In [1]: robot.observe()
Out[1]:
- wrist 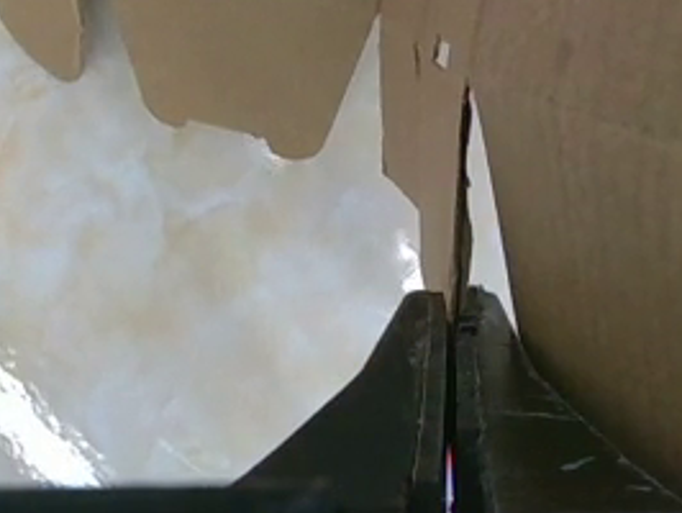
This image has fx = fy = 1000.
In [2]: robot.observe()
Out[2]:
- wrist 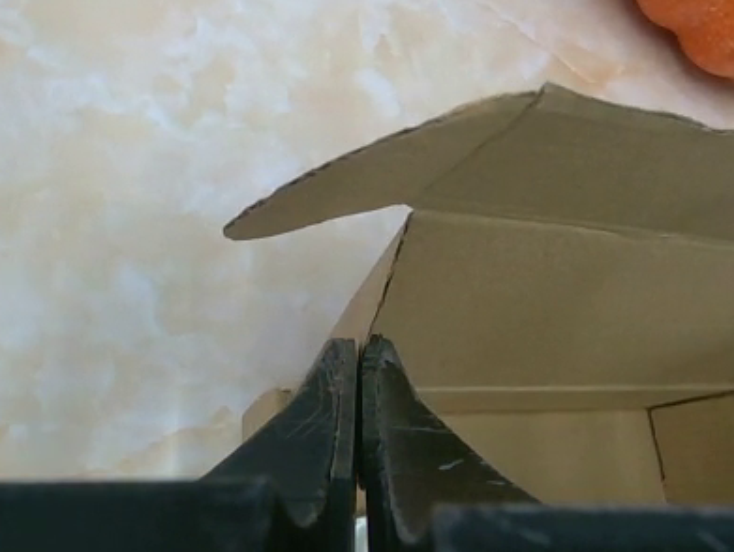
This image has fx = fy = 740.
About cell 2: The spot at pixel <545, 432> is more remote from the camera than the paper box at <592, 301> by 8.6 cm.
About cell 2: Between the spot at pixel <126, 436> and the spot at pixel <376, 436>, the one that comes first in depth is the spot at pixel <376, 436>.
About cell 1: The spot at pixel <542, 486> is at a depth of 7.9 cm.
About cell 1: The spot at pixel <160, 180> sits 32.2 cm from the camera.
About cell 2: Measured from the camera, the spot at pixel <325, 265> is 28.4 cm away.
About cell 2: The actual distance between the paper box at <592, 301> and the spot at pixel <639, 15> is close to 26.4 cm.
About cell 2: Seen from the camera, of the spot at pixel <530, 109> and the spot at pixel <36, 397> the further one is the spot at pixel <36, 397>.
